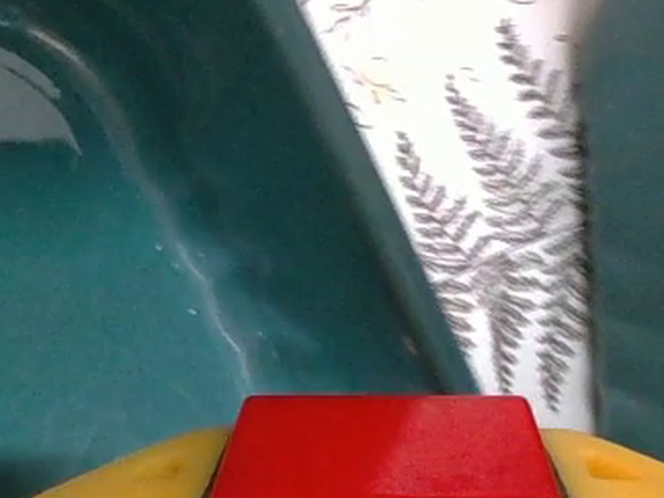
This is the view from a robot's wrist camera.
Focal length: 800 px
Q1. Are the camera and the red lego located at (386, 480) less than 0.04 m apart? (yes/no)
A1. No

Q2. Using depth, how far is point (349, 253) from point (109, 400)? A rough figure will do.
A2. The direct distance between point (349, 253) and point (109, 400) works out to 0.07 m.

Q3. 0.09 m — is point (306, 390) closer than that to the camera? (yes/no)
A3. No

Q4. Point (89, 195) — depth? A rough figure will do.
A4. The camera sees point (89, 195) at a depth of 0.14 m.

Q5. point (349, 253) or point (494, 388) nearer to camera
A5. Measured from the camera, the closer of point (349, 253) and point (494, 388) is point (349, 253).

Q6. In this picture, how far from the camera is point (109, 400)? A rough figure will do.
A6. The image puts point (109, 400) at a depth of 0.15 m.

